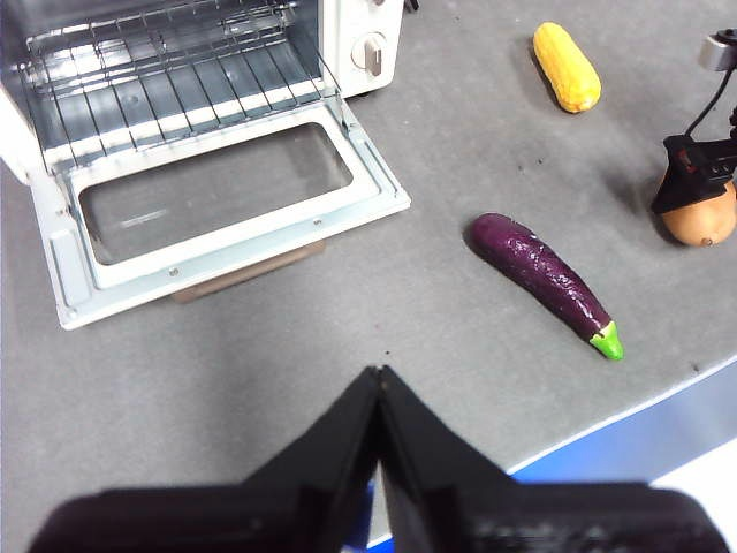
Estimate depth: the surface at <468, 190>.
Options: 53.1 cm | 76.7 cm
53.1 cm
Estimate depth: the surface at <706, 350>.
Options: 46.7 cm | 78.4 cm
46.7 cm
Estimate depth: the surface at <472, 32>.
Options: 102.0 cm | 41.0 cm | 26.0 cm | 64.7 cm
64.7 cm
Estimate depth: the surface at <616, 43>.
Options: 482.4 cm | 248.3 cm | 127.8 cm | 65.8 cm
65.8 cm
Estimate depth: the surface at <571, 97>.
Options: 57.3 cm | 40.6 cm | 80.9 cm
57.3 cm
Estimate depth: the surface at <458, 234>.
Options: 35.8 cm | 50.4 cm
50.4 cm
